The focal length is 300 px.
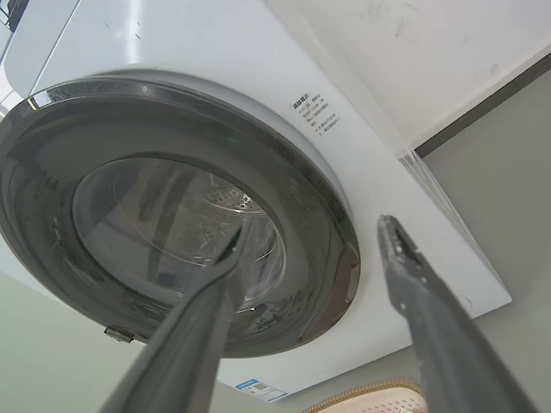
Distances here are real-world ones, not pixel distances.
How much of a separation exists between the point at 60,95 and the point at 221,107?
156 millimetres

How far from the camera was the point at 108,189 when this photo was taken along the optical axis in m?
0.448

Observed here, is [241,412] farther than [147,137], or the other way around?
[241,412]

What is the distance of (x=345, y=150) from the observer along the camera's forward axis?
0.349m

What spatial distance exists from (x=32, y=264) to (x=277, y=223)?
14.97 inches

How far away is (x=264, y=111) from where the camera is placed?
1.046 feet

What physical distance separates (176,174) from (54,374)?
1.170 m

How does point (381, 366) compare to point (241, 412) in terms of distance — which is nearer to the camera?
point (381, 366)

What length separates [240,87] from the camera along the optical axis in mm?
321

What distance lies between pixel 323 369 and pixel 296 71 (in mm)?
632

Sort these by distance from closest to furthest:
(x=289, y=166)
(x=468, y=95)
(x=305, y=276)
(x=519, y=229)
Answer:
(x=289, y=166) < (x=305, y=276) < (x=519, y=229) < (x=468, y=95)

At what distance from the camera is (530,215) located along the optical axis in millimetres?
572

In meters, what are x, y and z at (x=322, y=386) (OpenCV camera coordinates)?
(0.113, 0.441, 0.725)

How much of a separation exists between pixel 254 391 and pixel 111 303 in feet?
1.442

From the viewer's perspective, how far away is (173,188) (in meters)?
0.477

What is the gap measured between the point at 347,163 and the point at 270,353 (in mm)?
388

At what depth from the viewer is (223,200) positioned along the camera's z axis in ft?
1.575

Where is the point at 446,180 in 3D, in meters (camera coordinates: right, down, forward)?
(0.500, -0.076, 0.840)

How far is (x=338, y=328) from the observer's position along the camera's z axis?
22.48 inches

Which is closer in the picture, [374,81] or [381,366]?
[381,366]

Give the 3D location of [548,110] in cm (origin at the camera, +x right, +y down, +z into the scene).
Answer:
(69.9, -24.8, 68.8)

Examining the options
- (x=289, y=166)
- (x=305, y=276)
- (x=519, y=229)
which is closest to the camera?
(x=289, y=166)

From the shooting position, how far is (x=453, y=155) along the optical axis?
2.889 feet
